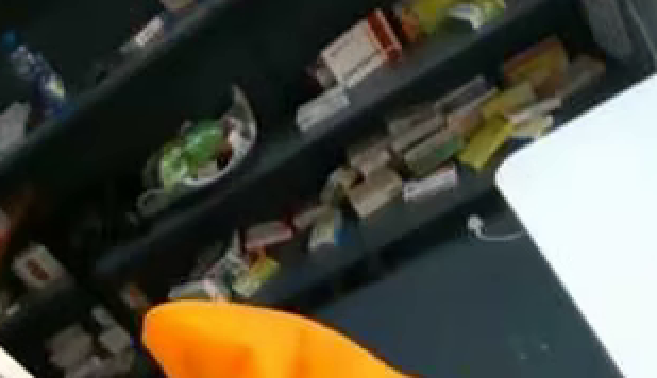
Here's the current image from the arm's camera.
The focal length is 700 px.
**Question:** If you stretched a string from the spot at 141,111 straight to the spot at 41,170, how long would it be?
**Answer:** 0.33 metres.

**Question:** Could you estimate how far the spot at 141,111 is from the camera?
**Answer:** 1.84 metres.

**Question:** Is the separation between the spot at 337,283 and the camera under 3 metres?
**Answer:** Yes.

**Question:** depth of the spot at 409,340
**Answer:** 1.67 metres.

